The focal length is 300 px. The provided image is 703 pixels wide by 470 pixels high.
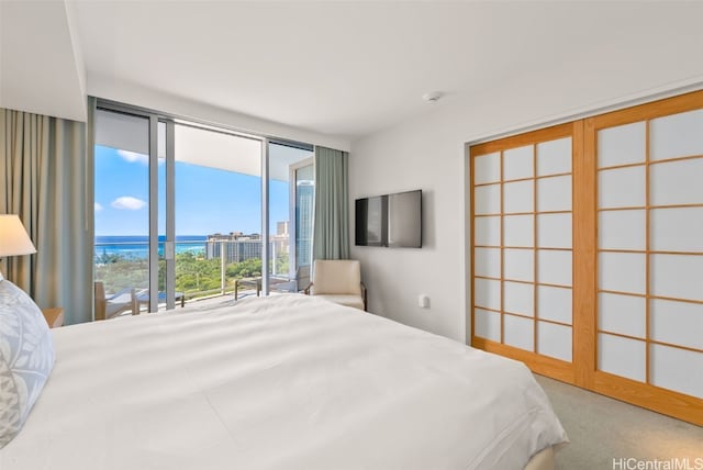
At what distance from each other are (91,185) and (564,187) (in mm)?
4093

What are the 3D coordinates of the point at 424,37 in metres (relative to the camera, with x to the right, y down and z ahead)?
(0.51, -1.38, 2.13)

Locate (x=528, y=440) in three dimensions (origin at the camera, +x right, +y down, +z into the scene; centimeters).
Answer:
(60, 69, 102)

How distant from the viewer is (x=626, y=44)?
2131mm

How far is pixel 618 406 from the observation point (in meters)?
2.17

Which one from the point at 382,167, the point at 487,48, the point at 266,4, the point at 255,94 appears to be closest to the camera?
the point at 266,4

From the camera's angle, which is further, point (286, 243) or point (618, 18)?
point (286, 243)

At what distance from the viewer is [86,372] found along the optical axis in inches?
46.3

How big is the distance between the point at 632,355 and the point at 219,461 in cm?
281

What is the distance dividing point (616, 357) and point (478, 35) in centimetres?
256

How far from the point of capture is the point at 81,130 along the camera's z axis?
2.63 metres

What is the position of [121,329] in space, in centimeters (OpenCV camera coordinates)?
(-127, 52, 167)

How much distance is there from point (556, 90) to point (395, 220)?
6.45 feet

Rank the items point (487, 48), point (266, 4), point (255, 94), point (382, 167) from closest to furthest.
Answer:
point (266, 4) → point (487, 48) → point (255, 94) → point (382, 167)

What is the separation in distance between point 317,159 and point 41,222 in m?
2.83

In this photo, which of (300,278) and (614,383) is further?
(300,278)

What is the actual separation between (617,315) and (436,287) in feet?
5.06

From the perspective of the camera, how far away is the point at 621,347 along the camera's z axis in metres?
2.27

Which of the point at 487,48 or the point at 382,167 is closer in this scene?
the point at 487,48

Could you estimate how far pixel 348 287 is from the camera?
3941 millimetres

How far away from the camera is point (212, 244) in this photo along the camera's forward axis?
4875 millimetres

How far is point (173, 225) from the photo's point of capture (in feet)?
10.4

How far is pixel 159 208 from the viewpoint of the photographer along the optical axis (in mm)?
3115
